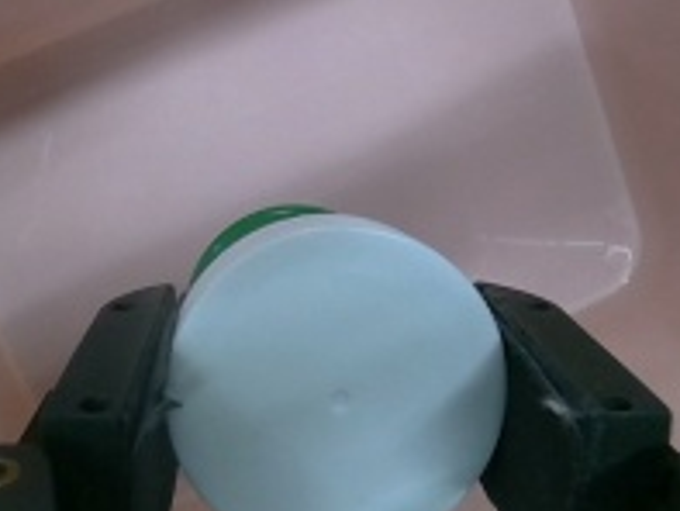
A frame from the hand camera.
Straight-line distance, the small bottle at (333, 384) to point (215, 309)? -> 17 millimetres
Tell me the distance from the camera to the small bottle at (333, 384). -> 89 millimetres
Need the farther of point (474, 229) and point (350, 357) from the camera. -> Point (474, 229)
